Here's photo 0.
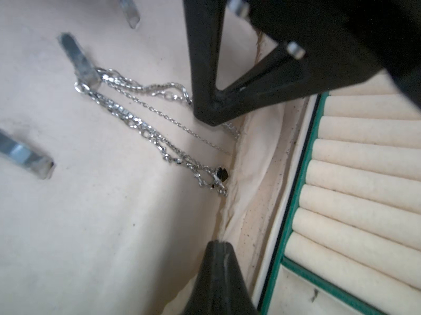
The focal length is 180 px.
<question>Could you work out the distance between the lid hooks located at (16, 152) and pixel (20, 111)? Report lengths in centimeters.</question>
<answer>1.8 cm.</answer>
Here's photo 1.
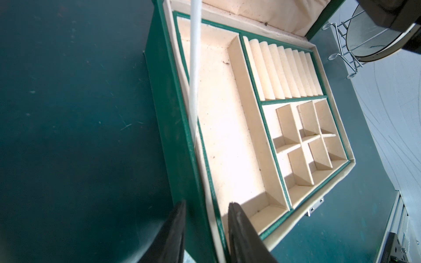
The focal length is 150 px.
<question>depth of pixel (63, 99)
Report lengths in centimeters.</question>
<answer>10.5 cm.</answer>
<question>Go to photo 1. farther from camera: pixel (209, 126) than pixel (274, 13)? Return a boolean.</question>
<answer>False</answer>
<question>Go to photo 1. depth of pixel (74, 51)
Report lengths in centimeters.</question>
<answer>11.5 cm.</answer>
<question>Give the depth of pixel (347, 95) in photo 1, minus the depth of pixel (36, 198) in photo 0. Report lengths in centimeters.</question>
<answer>35.0 cm.</answer>
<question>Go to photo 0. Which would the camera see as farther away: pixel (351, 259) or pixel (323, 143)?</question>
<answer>Pixel (323, 143).</answer>
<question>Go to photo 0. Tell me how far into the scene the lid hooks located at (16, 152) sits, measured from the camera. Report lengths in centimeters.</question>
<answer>7.8 cm.</answer>
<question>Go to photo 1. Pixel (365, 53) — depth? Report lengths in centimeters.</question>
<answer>38.9 cm.</answer>
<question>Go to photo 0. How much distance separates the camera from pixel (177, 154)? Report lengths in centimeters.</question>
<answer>11.0 cm.</answer>
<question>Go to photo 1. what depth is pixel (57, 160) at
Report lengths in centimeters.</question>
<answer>9.6 cm.</answer>
